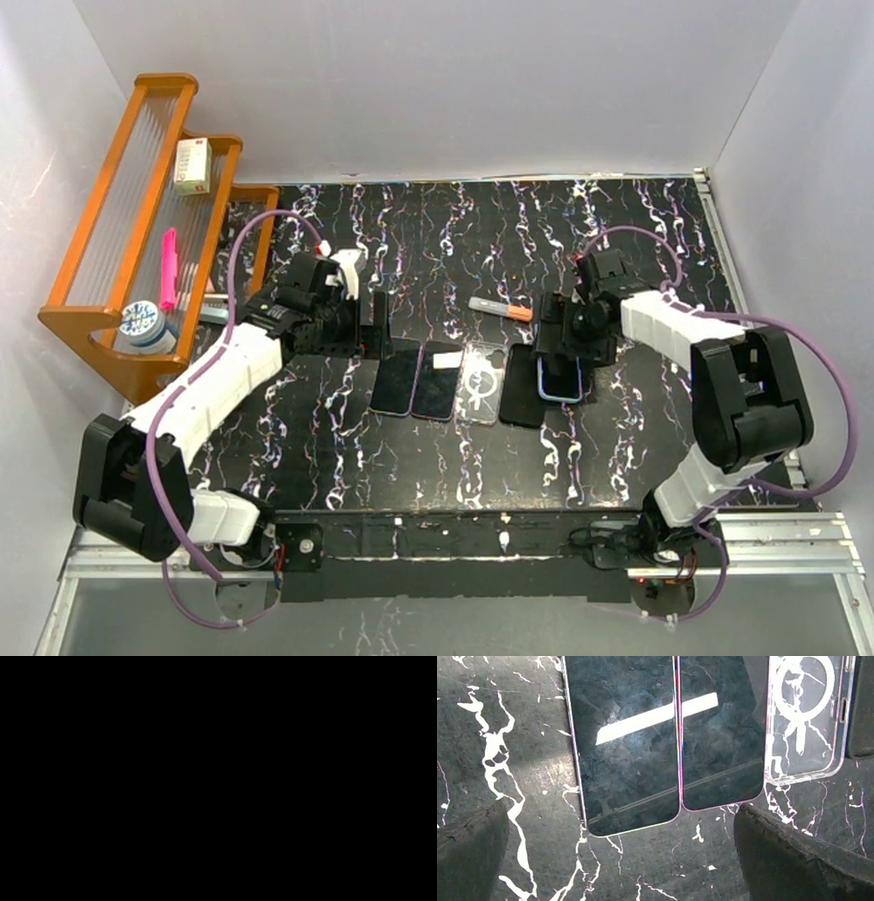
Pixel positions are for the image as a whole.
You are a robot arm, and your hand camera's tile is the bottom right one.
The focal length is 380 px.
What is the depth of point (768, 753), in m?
0.294
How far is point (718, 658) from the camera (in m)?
0.253
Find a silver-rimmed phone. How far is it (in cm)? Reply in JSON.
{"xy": [620, 720], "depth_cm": 24.7}
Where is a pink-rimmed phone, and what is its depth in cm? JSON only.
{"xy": [723, 703], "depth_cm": 26.4}
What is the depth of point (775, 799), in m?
0.310
